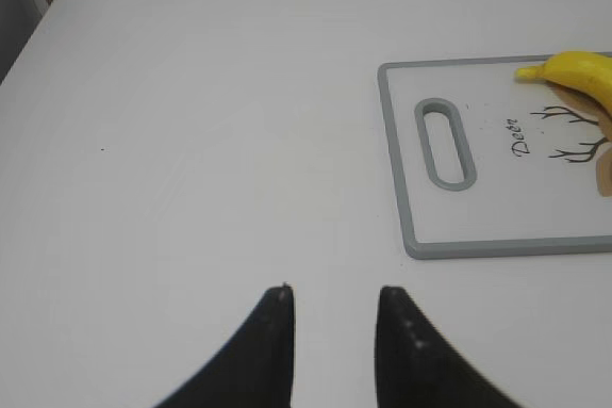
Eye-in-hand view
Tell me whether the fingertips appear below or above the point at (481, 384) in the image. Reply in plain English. The fingertips appear above the point at (481, 384) in the image.
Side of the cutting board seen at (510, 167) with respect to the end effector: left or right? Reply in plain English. To bring the tool in line with the cutting board, nudge it right.
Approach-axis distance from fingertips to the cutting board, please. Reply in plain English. Projected onto the approach axis, the distance from the fingertips to the cutting board comes to 314 mm.
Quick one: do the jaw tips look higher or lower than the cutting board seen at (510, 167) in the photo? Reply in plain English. In the photo, the jaw tips appear lower than the cutting board seen at (510, 167).
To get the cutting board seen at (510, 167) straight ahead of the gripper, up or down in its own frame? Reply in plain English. In the gripper's frame, the vertical direction toward the cutting board seen at (510, 167) is down.
